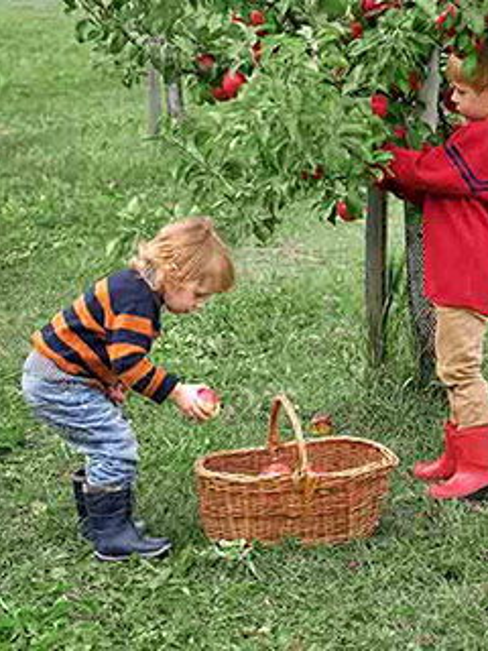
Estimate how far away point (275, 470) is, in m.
4.39
